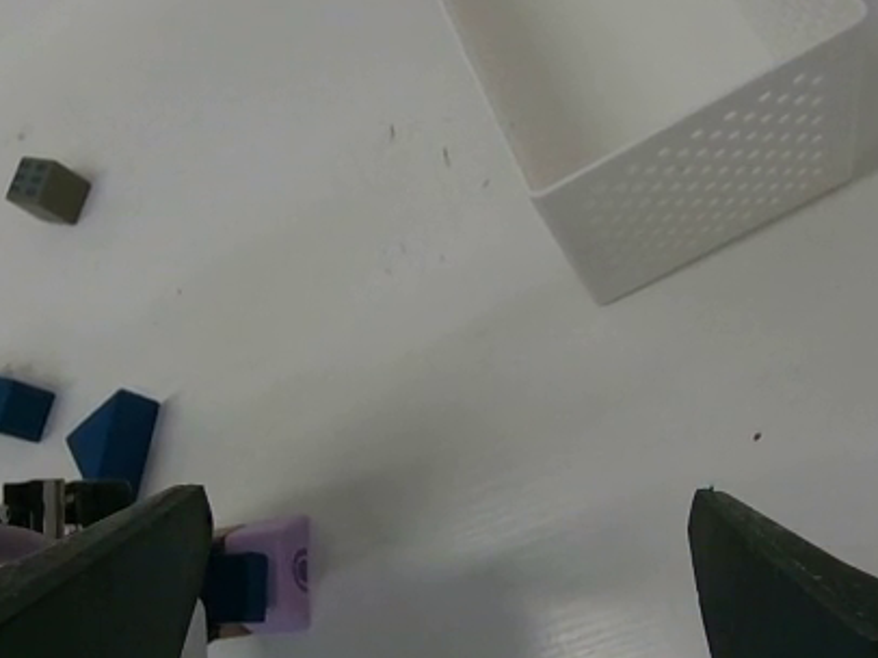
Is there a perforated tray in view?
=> Yes
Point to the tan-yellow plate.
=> I don't see a tan-yellow plate.
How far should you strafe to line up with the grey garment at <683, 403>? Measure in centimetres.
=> The camera can't see the grey garment from here.
